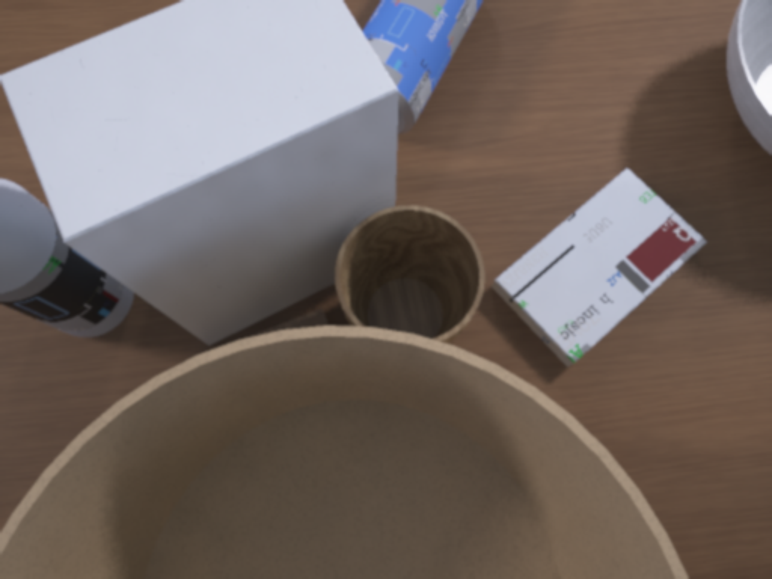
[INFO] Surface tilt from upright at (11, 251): 21°
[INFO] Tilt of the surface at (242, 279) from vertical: 0°
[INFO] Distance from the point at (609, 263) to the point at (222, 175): 227 mm
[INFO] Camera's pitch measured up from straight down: 17°
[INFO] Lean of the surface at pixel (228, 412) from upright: 5°
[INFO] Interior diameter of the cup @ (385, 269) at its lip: 63 mm
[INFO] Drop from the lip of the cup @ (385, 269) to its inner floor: 71 mm
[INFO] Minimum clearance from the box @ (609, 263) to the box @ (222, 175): 59 mm
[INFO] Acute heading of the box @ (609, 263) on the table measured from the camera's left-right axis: 40°
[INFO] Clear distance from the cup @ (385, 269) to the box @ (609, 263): 25 mm
